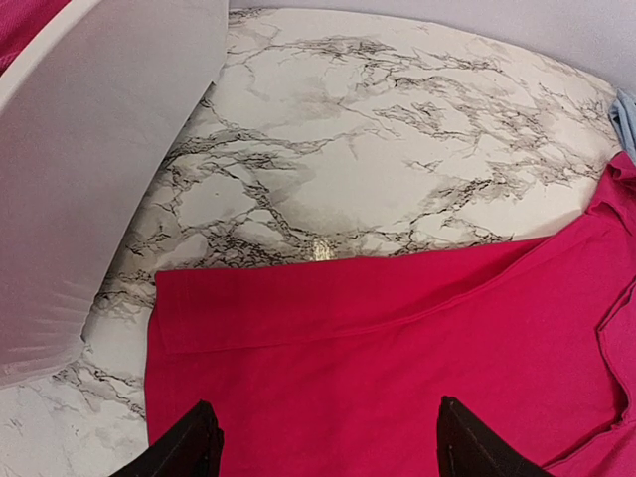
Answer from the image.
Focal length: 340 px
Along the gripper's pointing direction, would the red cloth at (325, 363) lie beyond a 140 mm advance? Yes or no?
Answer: No
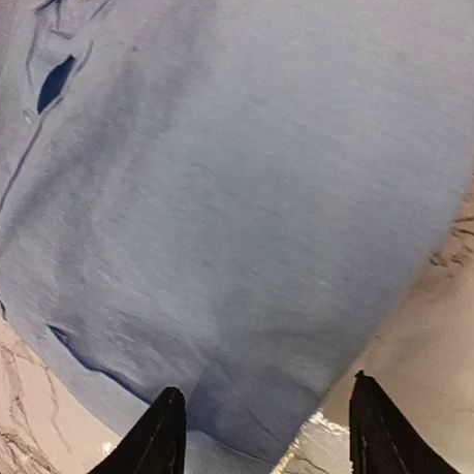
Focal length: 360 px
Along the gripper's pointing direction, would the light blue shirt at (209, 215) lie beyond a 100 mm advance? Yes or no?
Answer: No
